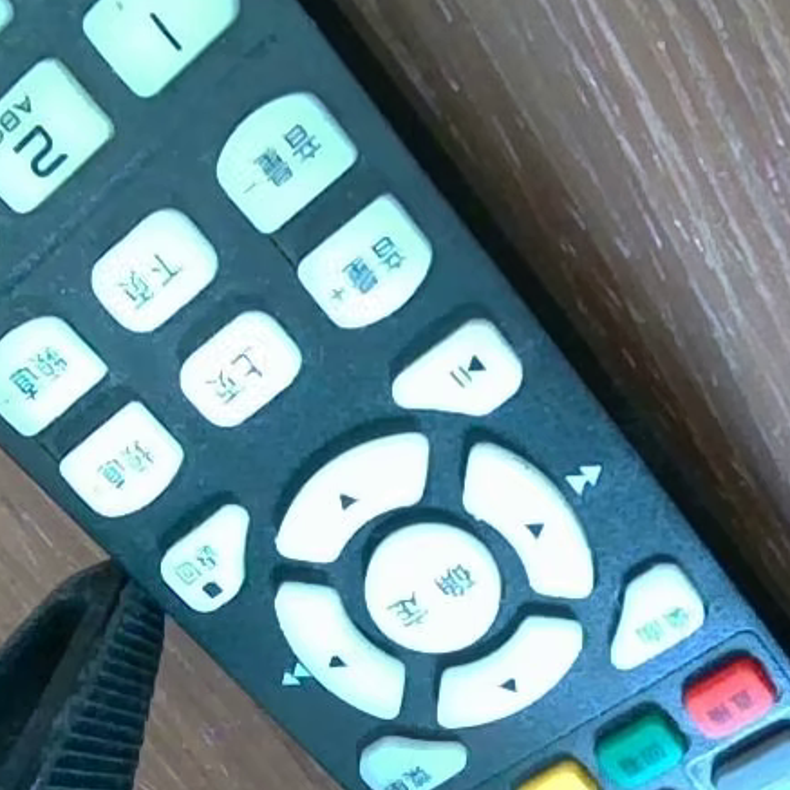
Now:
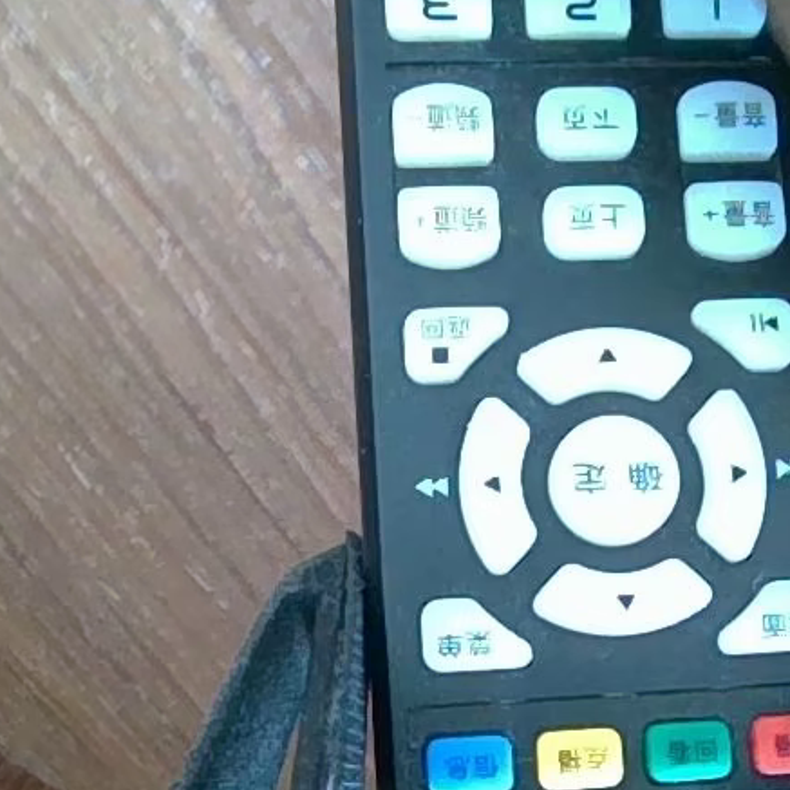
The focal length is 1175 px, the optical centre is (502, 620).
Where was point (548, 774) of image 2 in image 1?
moved
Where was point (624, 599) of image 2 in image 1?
moved
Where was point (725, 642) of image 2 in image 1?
moved
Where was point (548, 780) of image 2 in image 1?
moved
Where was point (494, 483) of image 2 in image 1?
moved
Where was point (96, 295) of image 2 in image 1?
hidden
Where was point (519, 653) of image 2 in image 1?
moved
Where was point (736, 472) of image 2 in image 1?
moved
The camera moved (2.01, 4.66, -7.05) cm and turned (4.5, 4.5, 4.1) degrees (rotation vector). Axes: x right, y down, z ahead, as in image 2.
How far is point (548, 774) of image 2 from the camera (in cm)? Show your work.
Match in image 1: it moved, so can't triangulate
Depth by eye ~ 11.1 cm
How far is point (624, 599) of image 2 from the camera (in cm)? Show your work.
Match in image 1: it moved, so can't triangulate
Depth by eye ~ 11.2 cm
